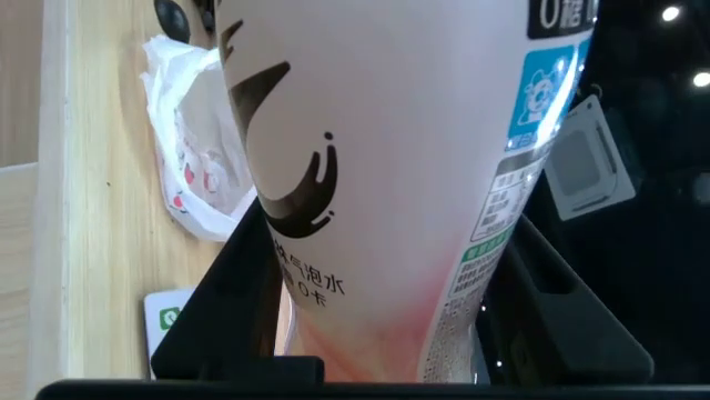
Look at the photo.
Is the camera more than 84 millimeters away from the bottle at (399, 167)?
nope
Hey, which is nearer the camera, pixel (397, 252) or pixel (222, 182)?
pixel (397, 252)
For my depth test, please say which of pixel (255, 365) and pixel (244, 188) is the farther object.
pixel (244, 188)
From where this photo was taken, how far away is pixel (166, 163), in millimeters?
425 millimeters
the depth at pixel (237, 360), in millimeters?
66 millimeters
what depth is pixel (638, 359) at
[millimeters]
64 millimeters
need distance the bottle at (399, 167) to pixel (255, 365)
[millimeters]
43 millimeters
